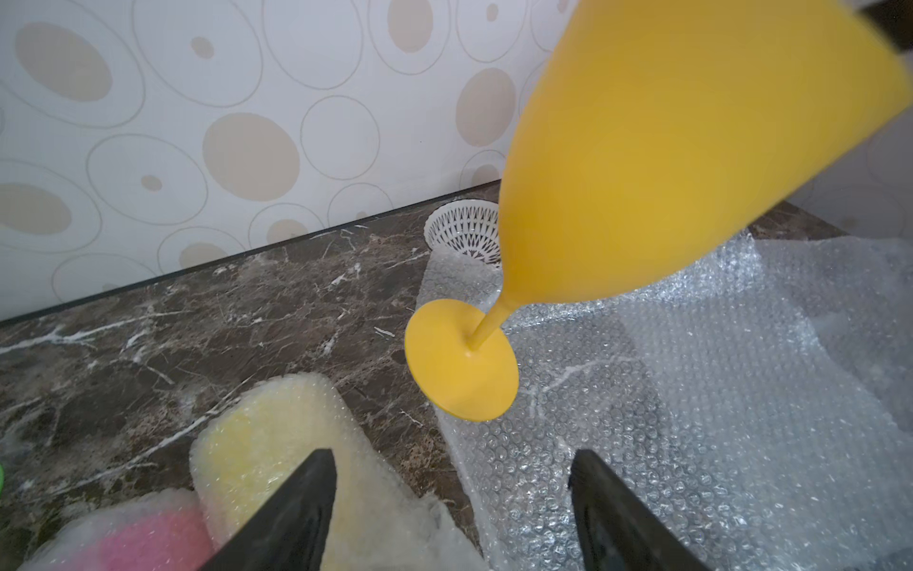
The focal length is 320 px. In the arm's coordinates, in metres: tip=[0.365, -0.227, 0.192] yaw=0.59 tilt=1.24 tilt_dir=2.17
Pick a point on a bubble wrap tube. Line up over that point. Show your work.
Bubble wrap tube: at (391, 530)
Spot straight below the gripper: (461, 554)
Error right in the picture ≈ -0.039 m
Error up in the picture ≈ 0.005 m
Picture right, in the arm's axes = (cos(yaw), sin(yaw)) = (cos(0.59), sin(0.59)) = (0.831, 0.556)
Picture up, in the arm's axes = (-sin(yaw), cos(yaw)) = (-0.556, 0.831)
Move = error right * picture right + error up * picture up = -0.039 * (0.831, 0.556) + 0.005 * (-0.556, 0.831) = (-0.035, -0.018) m
New position = tip + move = (0.365, -0.227) + (-0.035, -0.018) = (0.330, -0.245) m
Distance to move = sqrt((-0.035)^2 + (-0.018)^2) = 0.039 m
Already lined up (within 0.02 m)? 0.039 >= 0.02, so no
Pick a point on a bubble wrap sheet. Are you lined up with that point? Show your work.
Bubble wrap sheet: at (730, 381)
Spot straight below the gripper: (461, 554)
Error right in the picture ≈ 0.257 m
Error up in the picture ≈ 0.117 m
Picture right, in the arm's axes = (cos(yaw), sin(yaw)) = (cos(0.59), sin(0.59)) = (0.831, 0.556)
Picture up, in the arm's axes = (-sin(yaw), cos(yaw)) = (-0.556, 0.831)
Move = error right * picture right + error up * picture up = 0.257 * (0.831, 0.556) + 0.117 * (-0.556, 0.831) = (0.149, 0.240) m
New position = tip + move = (0.365, -0.227) + (0.149, 0.240) = (0.514, 0.013) m
Distance to move = sqrt(0.149^2 + 0.240^2) = 0.282 m
Lined up (within 0.02 m)? 0.282 >= 0.02, so no
